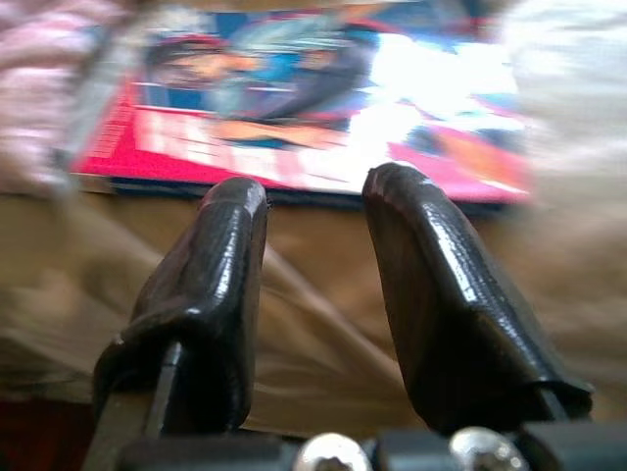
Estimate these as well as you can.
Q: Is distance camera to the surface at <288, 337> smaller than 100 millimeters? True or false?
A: false
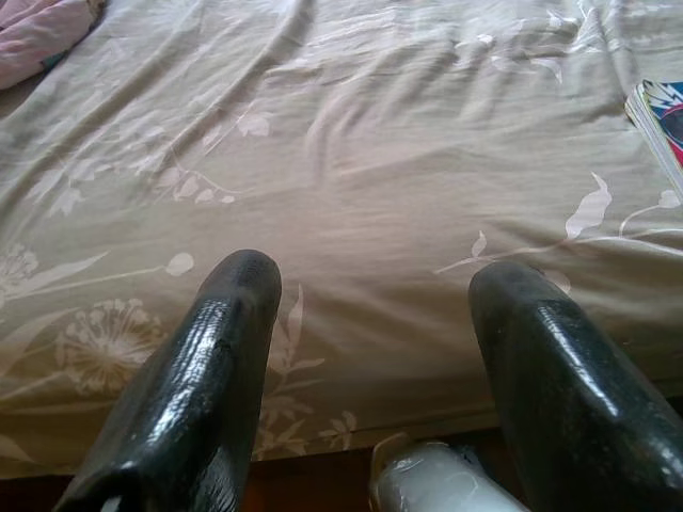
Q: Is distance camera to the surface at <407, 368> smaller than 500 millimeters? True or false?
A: true
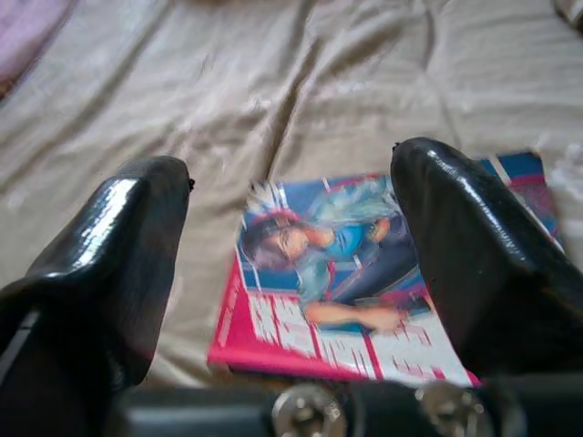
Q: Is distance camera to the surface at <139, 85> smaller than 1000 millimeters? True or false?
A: true
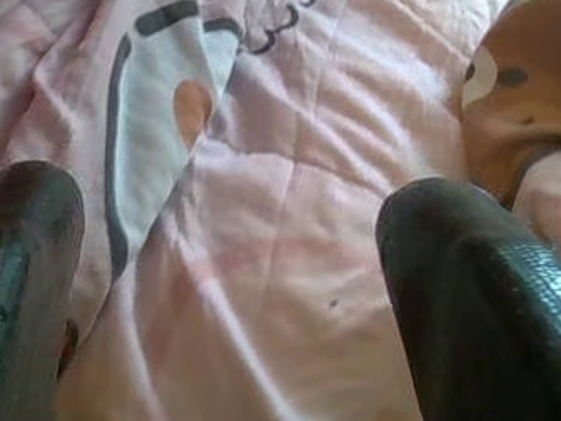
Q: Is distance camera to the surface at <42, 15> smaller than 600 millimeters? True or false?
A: true
